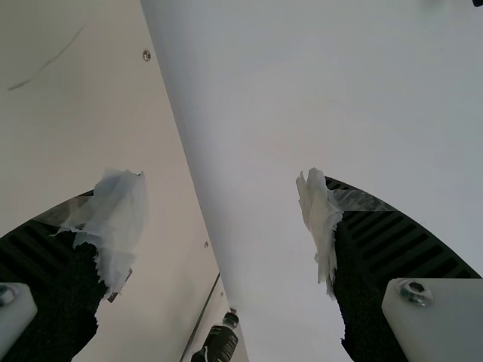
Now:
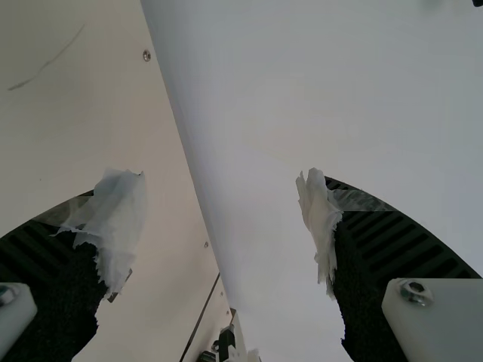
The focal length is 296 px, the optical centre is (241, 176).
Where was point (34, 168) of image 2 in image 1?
[33, 168]
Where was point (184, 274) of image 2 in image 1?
[184, 274]
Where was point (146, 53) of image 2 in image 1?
[145, 53]
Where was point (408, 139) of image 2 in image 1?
[408, 140]
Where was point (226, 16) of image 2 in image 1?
[226, 16]
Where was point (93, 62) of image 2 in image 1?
[93, 62]
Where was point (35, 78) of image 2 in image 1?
[34, 78]
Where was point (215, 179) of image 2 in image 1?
[215, 179]
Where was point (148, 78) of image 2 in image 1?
[148, 78]
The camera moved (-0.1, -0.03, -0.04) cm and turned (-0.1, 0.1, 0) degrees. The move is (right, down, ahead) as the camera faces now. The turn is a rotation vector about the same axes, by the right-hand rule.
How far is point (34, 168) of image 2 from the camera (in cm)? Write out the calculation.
In image 1: (33, 168)
Lens distortion: small
Without the rotation = (33, 168) rotated by (0.1, -0.1, 0) degrees = (32, 167)
Disparity in x = 32 - 34 = -2 px, too small to triangulate
Estimated depth: about 27.6 cm
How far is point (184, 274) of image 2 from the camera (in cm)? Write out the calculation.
In image 1: (184, 274)
Lens distortion: small
Without the rotation = (184, 274) rotated by (0.1, -0.1, 0) degrees = (183, 273)
Disparity in x = 183 - 184 = -1 px, too small to triangulate
Estimated depth: about 61.3 cm
